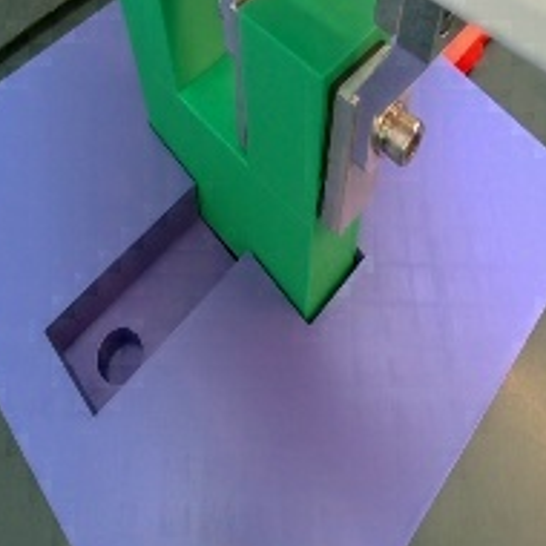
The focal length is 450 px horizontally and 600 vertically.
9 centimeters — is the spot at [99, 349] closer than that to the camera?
nope

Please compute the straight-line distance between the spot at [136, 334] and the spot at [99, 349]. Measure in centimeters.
around 1.6 centimeters

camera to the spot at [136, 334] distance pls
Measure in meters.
around 0.193 meters

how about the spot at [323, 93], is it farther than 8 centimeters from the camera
yep

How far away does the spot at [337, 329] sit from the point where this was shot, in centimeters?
around 17.5 centimeters

